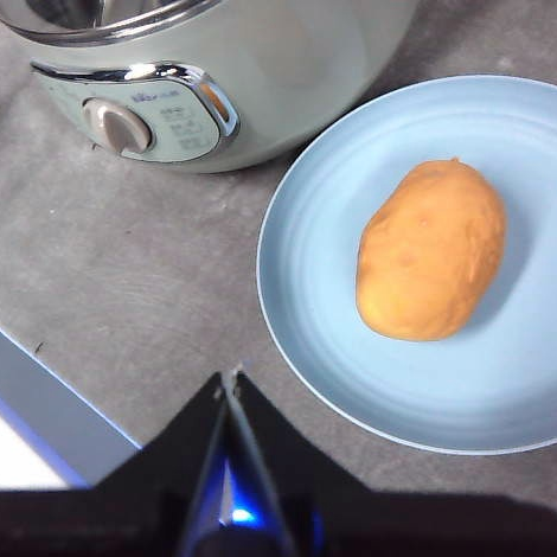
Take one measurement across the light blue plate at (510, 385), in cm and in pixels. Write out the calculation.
True size ≈ 19.7 cm
Edge pixels: (427, 82), (427, 448)
Size in the image = 448 - 82 = 366 px
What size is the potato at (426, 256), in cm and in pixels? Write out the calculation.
True size ≈ 8.7 cm
Edge pixels: (381, 332), (478, 172)
Size in the image = sqrt((478 - 381)^2 + (332 - 172)^2) = 187 px
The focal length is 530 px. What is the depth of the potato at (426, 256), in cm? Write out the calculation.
Depth = focal length * true size / size in the image = 530 * 8.7 / 187 = 24.7 cm
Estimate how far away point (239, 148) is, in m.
0.309
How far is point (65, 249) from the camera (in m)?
0.392
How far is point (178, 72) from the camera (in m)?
0.255
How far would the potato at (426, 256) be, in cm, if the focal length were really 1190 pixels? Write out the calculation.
Depth = focal length * true size / size in the image = 1190 * 8.7 / 187 = 55.4 cm
